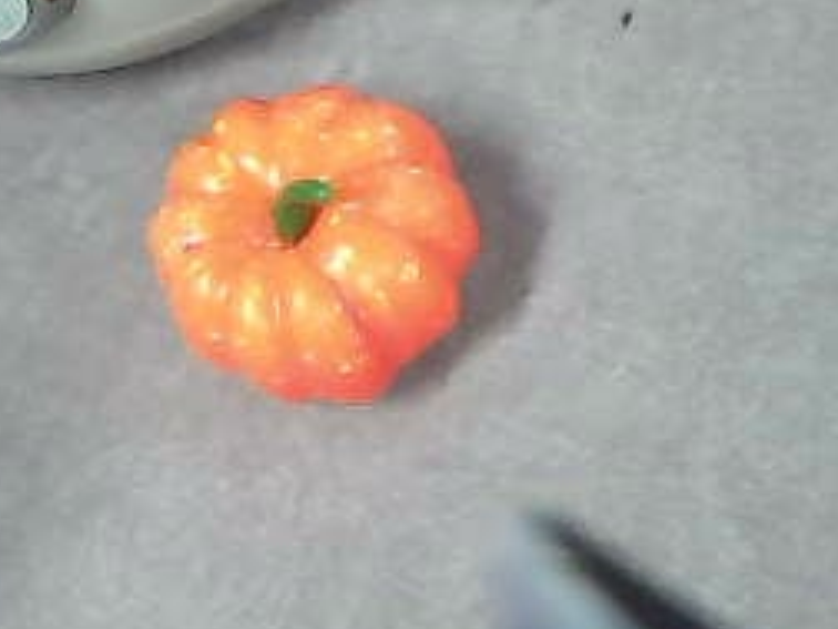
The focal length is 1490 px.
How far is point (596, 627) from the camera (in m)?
0.098
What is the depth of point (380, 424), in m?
0.392
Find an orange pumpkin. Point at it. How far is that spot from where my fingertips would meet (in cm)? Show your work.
Where the fingertips would meet: pixel (237, 537), depth ≈ 13.4 cm
Orange pumpkin: pixel (314, 237), depth ≈ 36.3 cm
Ahead = object depth − fingertip depth = 36.3 − 13.4 = 22.9 cm
Right of the fingertips ≈ 1.8 cm
Down from the fingertips ≈ -2.8 cm
Distance = √(ahead² + right² + down²) = √(22.9² + 1.8² + (-2.8)²) = 23.1 cm
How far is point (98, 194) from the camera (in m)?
0.448
